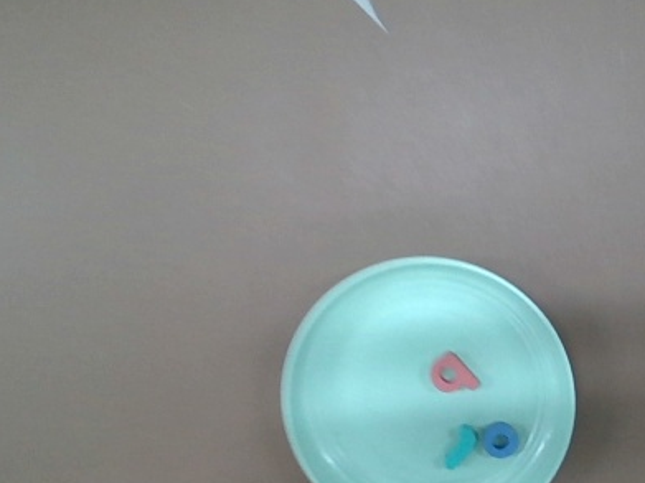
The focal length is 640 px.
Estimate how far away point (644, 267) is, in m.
0.43
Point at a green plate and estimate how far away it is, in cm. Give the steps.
Position in the image: (371, 429)
Opposite edges: (282, 398), (574, 398)
Span in the image = 574 - 282 = 292 px
True span ~ 19.7 cm
Distance = focal length * true span / span in the image = 640 * 19.7 / 292 = 43.2 cm
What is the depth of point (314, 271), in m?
0.45
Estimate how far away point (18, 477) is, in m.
0.49
